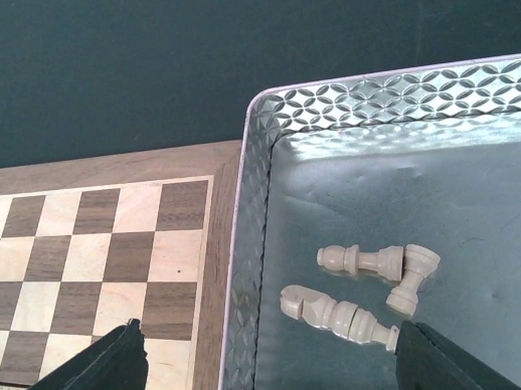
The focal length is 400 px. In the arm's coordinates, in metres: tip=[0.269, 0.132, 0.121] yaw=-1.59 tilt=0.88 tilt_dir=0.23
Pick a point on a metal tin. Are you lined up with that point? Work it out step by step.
Metal tin: pixel (457, 160)
Where the gripper would land if it went straight down: (334, 359)
Gap right in the image ≈ 0.072 m
Gap up in the image ≈ 0.098 m
Image right, in the arm's axes = (cos(yaw), sin(yaw)) = (cos(-1.59), sin(-1.59)) = (-0.019, -1.000)
Image up, in the arm's axes = (-sin(yaw), cos(yaw)) = (1.000, -0.019)
Move = gap right × image right + gap up × image up = 0.072 × (-0.019, -1.000) + 0.098 × (1.000, -0.019) = (0.097, -0.074) m
Target = tip + move = (0.269, 0.132) + (0.097, -0.074) = (0.366, 0.058) m
Length of the move = √(0.097² + (-0.074)²) = 0.122 m
Lined up (within 0.02 m)? 0.122 ≥ 0.02, so no
